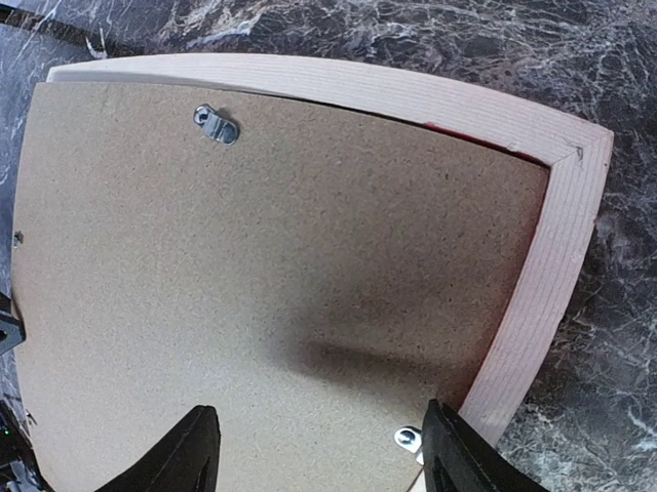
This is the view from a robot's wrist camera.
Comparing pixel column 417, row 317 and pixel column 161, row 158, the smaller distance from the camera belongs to pixel column 417, row 317.
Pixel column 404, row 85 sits 0.104 m from the camera.
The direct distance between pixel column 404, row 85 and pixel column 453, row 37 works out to 0.028 m.
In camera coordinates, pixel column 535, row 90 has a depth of 0.092 m.
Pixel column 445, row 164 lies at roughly 0.101 m from the camera.
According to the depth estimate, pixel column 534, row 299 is 0.093 m from the camera.
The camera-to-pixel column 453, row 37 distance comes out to 0.102 m.
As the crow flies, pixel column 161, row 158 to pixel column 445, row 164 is 0.116 m.
